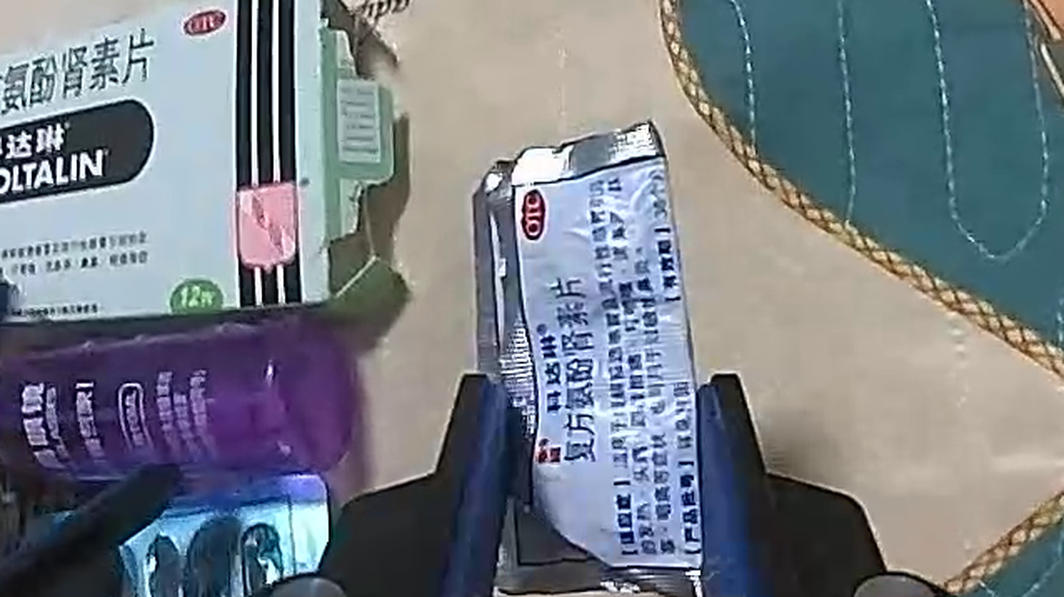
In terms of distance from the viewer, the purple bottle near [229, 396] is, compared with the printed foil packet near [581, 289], farther.
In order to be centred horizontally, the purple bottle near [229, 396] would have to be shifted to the right.
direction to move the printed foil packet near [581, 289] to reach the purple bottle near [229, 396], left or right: left
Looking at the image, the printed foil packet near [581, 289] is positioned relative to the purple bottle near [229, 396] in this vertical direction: up.
